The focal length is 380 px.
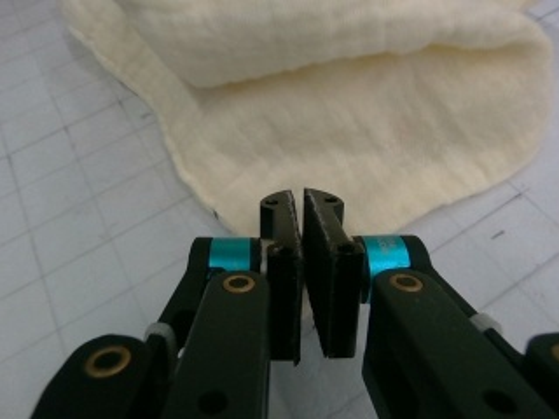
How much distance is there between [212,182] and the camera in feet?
0.39

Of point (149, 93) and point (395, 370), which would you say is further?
point (149, 93)

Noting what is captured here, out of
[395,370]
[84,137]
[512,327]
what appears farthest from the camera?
[84,137]

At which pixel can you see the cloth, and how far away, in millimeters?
(360, 131), 131 millimeters

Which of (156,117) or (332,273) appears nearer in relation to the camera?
(332,273)

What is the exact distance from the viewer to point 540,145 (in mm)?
131

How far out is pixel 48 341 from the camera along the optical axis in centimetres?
10.6

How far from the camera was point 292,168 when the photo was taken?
11.5 centimetres

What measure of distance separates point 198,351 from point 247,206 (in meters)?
0.06

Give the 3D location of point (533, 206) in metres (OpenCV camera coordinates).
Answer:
(0.077, -0.001, 0.120)

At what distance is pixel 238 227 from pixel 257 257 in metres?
0.02

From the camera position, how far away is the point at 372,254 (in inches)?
3.15

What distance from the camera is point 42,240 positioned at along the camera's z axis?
12.2 cm

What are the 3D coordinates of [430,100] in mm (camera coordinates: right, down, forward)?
(51, -37, 131)

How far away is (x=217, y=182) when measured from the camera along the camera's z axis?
11.6 centimetres

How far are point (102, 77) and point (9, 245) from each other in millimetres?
80

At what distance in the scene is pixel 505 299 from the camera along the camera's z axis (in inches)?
4.19

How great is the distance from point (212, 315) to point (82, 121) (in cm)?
12.3
